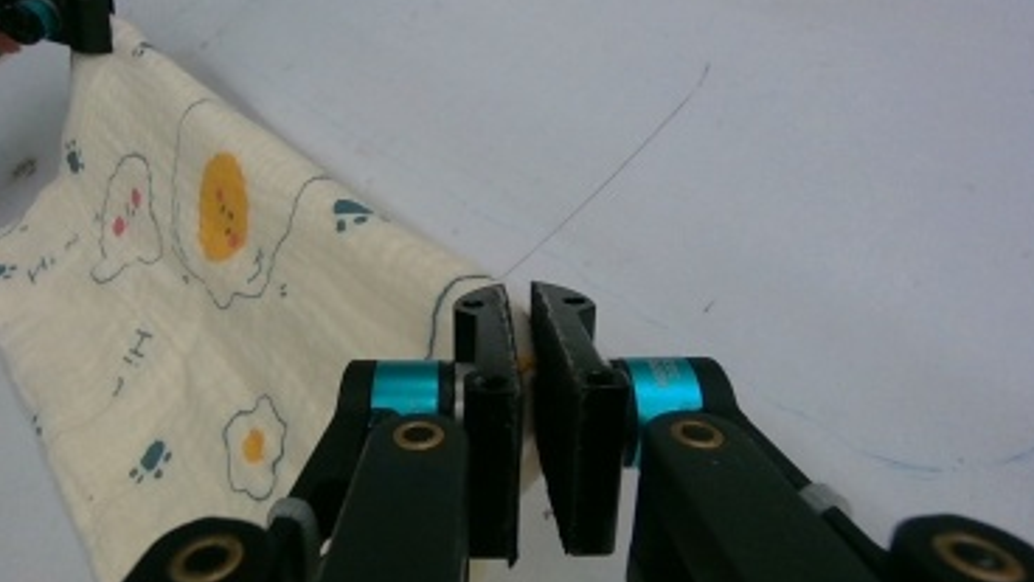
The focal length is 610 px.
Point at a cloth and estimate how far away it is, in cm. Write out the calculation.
Position in the image: (198, 327)
Opposite edges: (62, 492), (297, 155)
Apparent size = √((297 - 62)² + (492 - 155)²) = 411 px
Physical size ≈ 14.0 cm
Distance from the camera = focal length · physical size / apparent size = 610 · 14.0 / 411 = 20.8 cm
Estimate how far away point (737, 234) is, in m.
0.176
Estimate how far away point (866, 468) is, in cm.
13.5
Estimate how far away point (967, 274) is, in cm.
14.9
